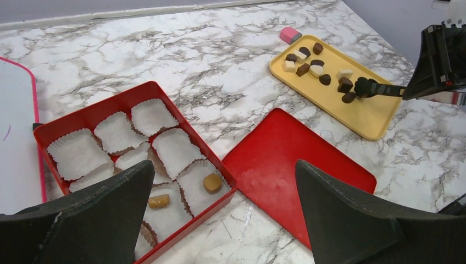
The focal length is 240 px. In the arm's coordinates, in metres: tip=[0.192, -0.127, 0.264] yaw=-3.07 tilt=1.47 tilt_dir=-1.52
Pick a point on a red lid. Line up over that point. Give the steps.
Red lid: at (280, 142)
Where the gripper would land: (202, 240)
Gap right in the picture ≈ 0.141 m
Gap up in the picture ≈ 0.183 m
Picture right, in the arm's axes = (cos(yaw), sin(yaw)) = (cos(-3.07), sin(-3.07)) = (-0.997, -0.072)
Picture up, in the arm's axes = (-sin(yaw), cos(yaw)) = (0.072, -0.997)
Move = gap right × picture right + gap up × picture up = 0.141 × (-0.997, -0.072) + 0.183 × (0.072, -0.997) = (-0.127, -0.193) m
Target = tip + move = (0.192, -0.127) + (-0.127, -0.193) = (0.065, -0.320) m
Length of the move = √((-0.127)² + (-0.193)²) = 0.231 m
Lined up before the move (within 0.02 m)? 0.231 ≥ 0.02, so no
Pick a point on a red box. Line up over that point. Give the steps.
Red box: at (84, 118)
Where the gripper would land: (202, 240)
Gap right in the picture ≈ -0.207 m
Gap up in the picture ≈ 0.174 m
Picture right, in the arm's axes = (cos(yaw), sin(yaw)) = (cos(-3.07), sin(-3.07)) = (-0.997, -0.072)
Picture up, in the arm's axes = (-sin(yaw), cos(yaw)) = (0.072, -0.997)
Move = gap right × picture right + gap up × picture up = -0.207 × (-0.997, -0.072) + 0.174 × (0.072, -0.997) = (0.219, -0.159) m
Target = tip + move = (0.192, -0.127) + (0.219, -0.159) = (0.411, -0.286) m
Length of the move = √(0.219² + (-0.159)²) = 0.271 m
Lined up before the move (within 0.02 m)? 0.271 ≥ 0.02, so no
